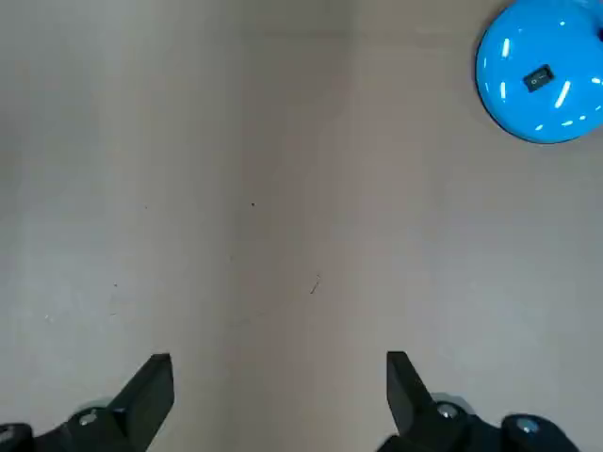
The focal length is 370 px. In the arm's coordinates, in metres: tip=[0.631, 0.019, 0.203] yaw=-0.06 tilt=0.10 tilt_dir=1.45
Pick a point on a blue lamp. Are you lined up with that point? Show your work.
Blue lamp: pixel (545, 71)
Where the gripper would land: (293, 281)
Gap right in the image ≈ 0.216 m
Gap up in the image ≈ 0.183 m
Image right, in the arm's axes = (cos(yaw), sin(yaw)) = (cos(-0.06), sin(-0.06)) = (0.998, -0.060)
Image up, in the arm's axes = (-sin(yaw), cos(yaw)) = (0.060, 0.998)
Move = gap right * image right + gap up * image up = 0.216 * (0.998, -0.060) + 0.183 * (0.060, 0.998) = (0.227, 0.170) m
Goal = tip + move = (0.631, 0.019) + (0.227, 0.170) = (0.858, 0.189) m
Distance to move = sqrt(0.227^2 + 0.170^2) = 0.284 m
Lined up (within 0.02 m)? 0.284 >= 0.02, so no
